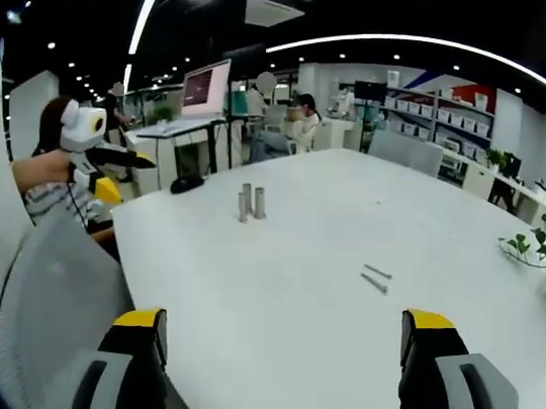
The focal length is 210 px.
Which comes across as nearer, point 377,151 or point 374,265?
point 374,265

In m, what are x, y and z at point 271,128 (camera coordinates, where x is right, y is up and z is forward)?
(-0.020, 0.896, 2.422)

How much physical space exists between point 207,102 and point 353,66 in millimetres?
5720

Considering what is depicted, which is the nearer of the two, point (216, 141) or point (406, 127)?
point (216, 141)

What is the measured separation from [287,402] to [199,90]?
1.008 meters

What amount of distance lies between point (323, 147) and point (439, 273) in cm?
338.5

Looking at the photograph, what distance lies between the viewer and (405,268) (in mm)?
307

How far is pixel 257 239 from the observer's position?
1.253 feet

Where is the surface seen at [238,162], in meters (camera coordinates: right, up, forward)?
(-0.403, 0.495, 2.437)

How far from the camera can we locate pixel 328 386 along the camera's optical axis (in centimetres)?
15.2

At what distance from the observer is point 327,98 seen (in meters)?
5.385

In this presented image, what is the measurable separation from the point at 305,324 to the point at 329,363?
5.9cm

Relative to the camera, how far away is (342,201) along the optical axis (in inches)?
21.11

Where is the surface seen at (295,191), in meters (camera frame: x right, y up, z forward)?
(0.062, 0.036, 0.587)

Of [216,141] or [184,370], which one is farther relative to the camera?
[216,141]

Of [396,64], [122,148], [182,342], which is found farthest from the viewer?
[396,64]

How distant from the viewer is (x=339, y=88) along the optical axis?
4.925 metres

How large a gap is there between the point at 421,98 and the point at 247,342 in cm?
564.1

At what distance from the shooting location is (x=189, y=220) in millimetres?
436

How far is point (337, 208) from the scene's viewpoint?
19.68 inches

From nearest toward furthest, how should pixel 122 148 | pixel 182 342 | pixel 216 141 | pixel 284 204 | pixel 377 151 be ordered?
pixel 182 342, pixel 122 148, pixel 284 204, pixel 377 151, pixel 216 141

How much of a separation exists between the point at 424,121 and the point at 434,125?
0.295 m

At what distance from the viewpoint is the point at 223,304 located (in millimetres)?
251
